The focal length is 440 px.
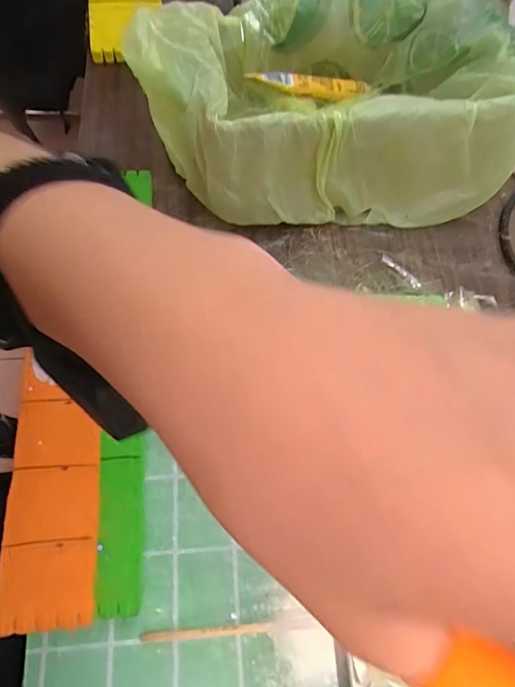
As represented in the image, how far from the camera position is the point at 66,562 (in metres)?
0.256

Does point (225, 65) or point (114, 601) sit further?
point (225, 65)

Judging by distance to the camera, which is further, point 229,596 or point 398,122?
point 398,122

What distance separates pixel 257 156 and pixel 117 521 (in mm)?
276

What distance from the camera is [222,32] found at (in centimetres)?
33.9

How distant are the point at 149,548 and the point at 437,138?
0.361 metres

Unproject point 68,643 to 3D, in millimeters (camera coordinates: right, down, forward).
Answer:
(-113, 179, 261)

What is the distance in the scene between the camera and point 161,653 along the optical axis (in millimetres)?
263

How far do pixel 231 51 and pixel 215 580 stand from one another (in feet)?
1.301

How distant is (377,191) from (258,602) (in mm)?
322

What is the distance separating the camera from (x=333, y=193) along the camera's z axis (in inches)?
14.50

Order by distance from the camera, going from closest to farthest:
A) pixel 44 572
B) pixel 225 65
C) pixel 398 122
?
pixel 44 572 → pixel 398 122 → pixel 225 65

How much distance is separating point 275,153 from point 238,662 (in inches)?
13.48

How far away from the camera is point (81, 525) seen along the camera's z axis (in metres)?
0.263

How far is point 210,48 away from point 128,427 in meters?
0.297

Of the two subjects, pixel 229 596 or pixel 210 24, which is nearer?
pixel 229 596

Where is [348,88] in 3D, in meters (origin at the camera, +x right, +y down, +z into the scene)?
(0.082, -0.227, 0.390)

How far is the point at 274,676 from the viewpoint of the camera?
262 mm

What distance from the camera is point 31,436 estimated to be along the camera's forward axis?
0.282m

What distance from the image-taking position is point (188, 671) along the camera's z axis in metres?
0.260

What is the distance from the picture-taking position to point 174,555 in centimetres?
28.2

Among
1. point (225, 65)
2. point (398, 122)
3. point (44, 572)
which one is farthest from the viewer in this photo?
point (225, 65)

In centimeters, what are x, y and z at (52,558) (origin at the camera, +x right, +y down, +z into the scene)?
(-12.0, 12.5, 25.6)
